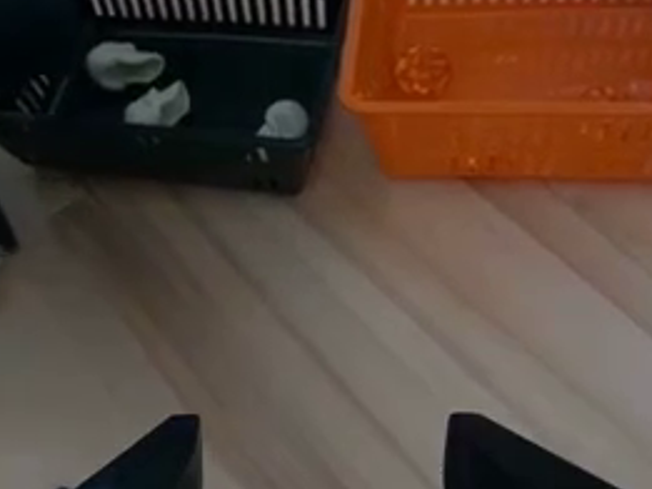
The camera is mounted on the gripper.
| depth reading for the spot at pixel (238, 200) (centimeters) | 34.3 |
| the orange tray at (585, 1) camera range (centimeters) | 37.1 |
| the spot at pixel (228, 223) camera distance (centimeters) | 33.7 |
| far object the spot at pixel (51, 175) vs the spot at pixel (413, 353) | spot at pixel (51, 175) |
